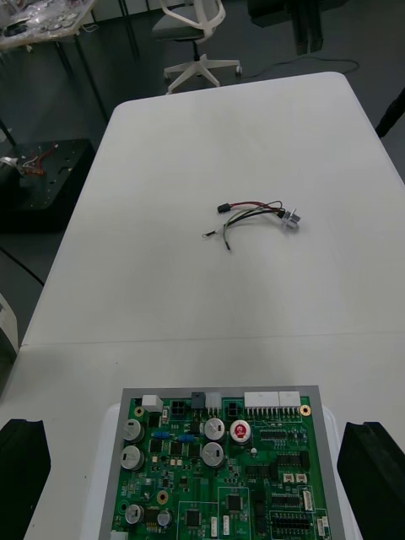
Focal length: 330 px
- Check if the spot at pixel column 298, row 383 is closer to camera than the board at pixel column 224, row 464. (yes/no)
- No
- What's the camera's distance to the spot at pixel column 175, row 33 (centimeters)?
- The depth is 238.5 centimeters.
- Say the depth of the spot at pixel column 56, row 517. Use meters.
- Somewhere near 0.406 meters.
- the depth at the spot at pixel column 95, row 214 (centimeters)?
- Looks like 76.5 centimeters.
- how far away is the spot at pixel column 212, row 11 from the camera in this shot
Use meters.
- I'd estimate 2.257 meters.
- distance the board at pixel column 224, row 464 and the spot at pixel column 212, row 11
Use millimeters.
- Close to 2778 millimeters.
